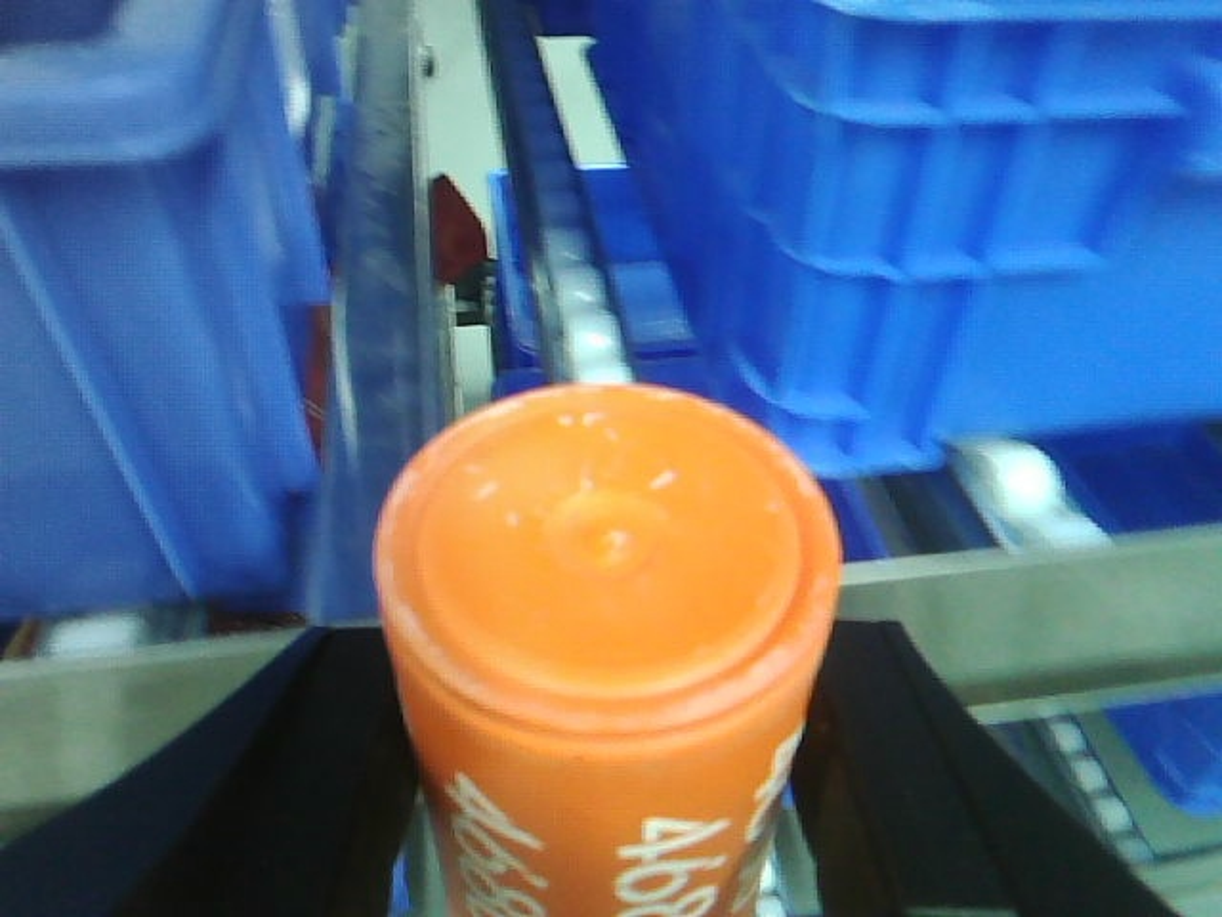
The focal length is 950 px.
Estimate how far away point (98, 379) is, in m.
0.23
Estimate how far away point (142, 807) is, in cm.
7.4
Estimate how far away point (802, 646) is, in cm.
8.2
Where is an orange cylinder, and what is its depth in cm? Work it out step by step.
Location: (608, 558)
Edge pixels: (390, 651), (821, 651)
Size in pixels = 821 - 390 = 431 px
True size ≈ 3.8 cm
Depth = focal length · true size / size in pixels = 950 · 3.8 / 431 = 8.4 cm
